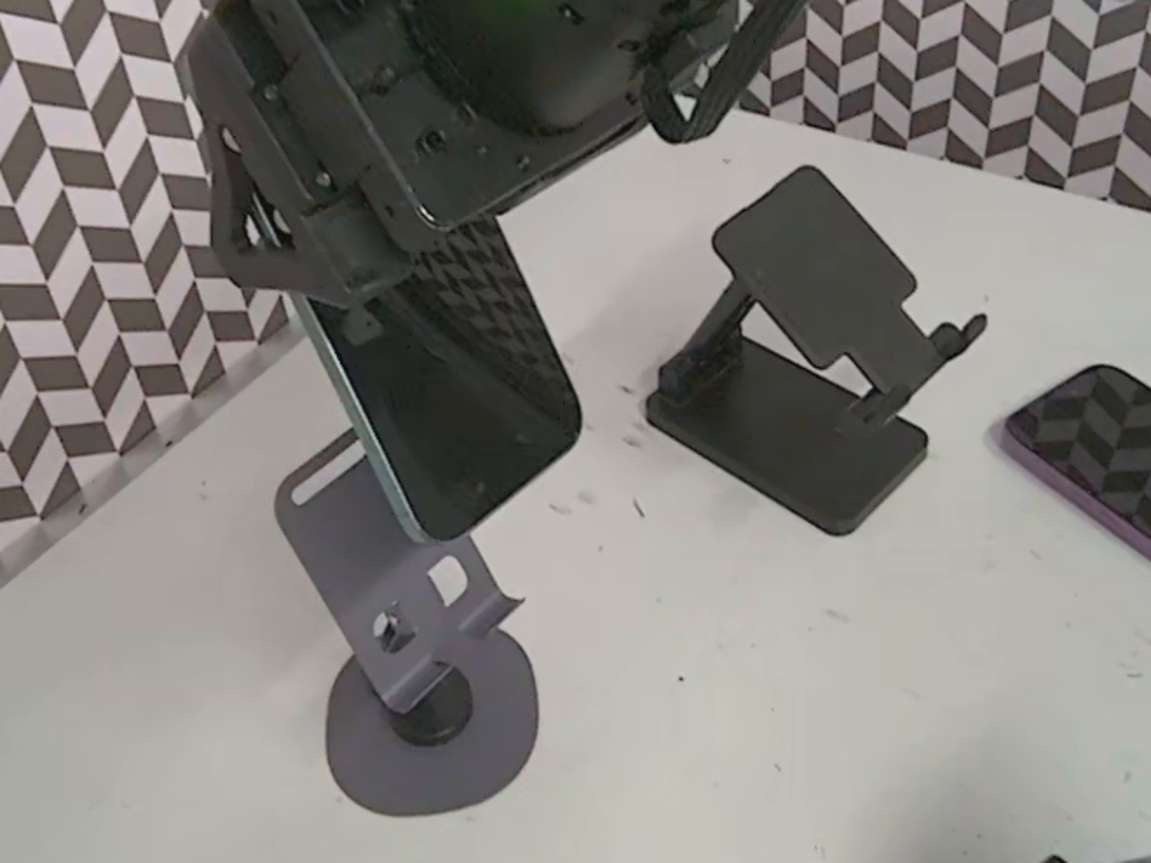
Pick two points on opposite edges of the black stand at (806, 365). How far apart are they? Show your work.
Physical size ≈ 11.8 cm
Opposite edges: (738, 476), (882, 243)
Apparent size = √((882 - 738)² + (476 - 243)²) = 274 px
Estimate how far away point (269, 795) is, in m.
0.441
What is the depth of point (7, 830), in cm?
44.4
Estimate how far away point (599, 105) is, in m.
0.253
